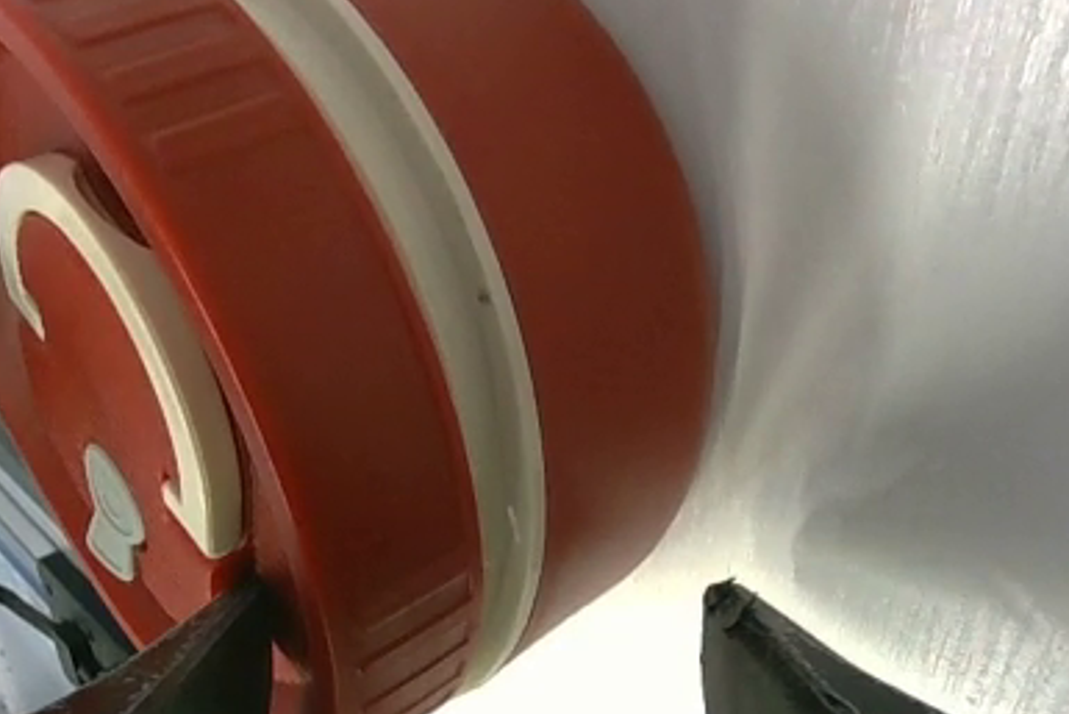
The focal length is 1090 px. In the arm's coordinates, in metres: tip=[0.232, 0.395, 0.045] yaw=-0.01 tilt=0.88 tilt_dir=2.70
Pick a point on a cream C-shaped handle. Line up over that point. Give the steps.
Cream C-shaped handle: pixel (40, 187)
Spot straight below the gripper: (486, 598)
Offset right in the picture ≈ -0.042 m
Offset up in the picture ≈ 0.055 m
Picture right, in the arm's axes = (cos(yaw), sin(yaw)) = (cos(-0.01), sin(-0.01)) = (1.000, -0.010)
Picture up, in the arm's axes = (-sin(yaw), cos(yaw)) = (0.010, 1.000)
Move = offset right × picture right + offset up × picture up = -0.042 × (1.000, -0.010) + 0.055 × (0.010, 1.000) = (-0.041, 0.055) m
Target = tip + move = (0.232, 0.395) + (-0.041, 0.055) = (0.191, 0.450) m
Length of the move = √((-0.041)² + 0.055²) = 0.069 m
Lined up before moving (within 0.02 m)? 0.069 ≥ 0.02, so no
